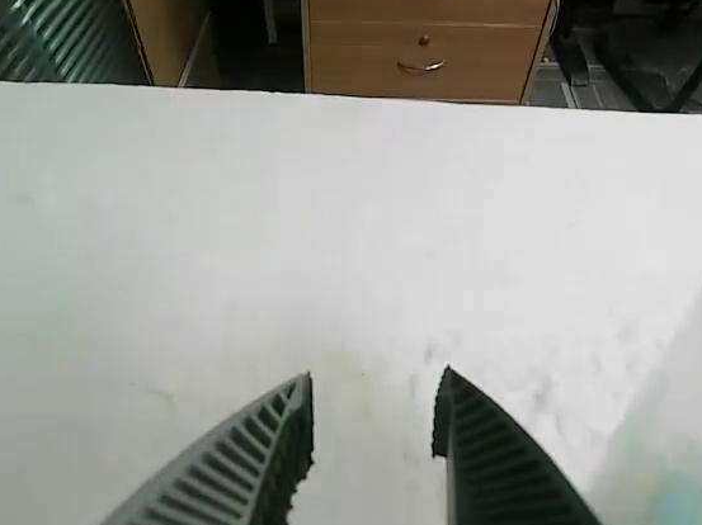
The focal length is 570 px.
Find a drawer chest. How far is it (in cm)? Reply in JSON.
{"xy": [424, 32], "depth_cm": 127.5}
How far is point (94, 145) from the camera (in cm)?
47.6
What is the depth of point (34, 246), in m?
0.405
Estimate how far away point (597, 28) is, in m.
2.212
